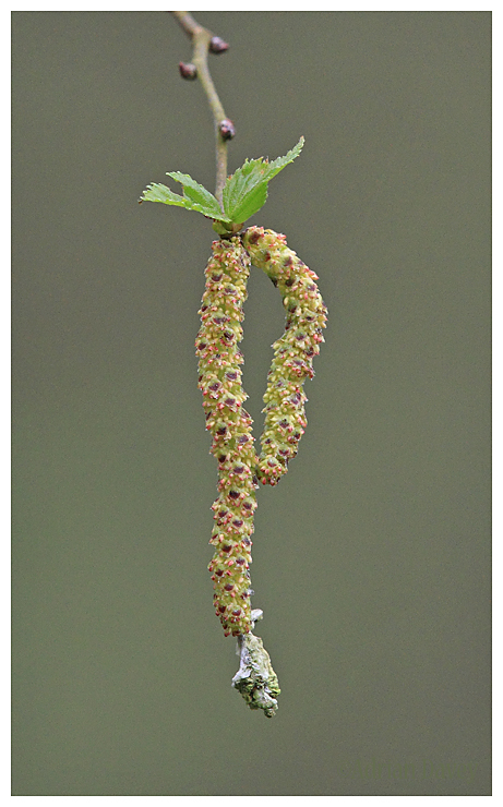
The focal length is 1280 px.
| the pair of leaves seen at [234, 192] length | 0.9 inches. |
